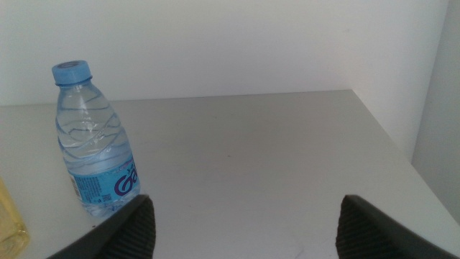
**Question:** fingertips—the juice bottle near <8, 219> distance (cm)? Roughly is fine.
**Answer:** 32

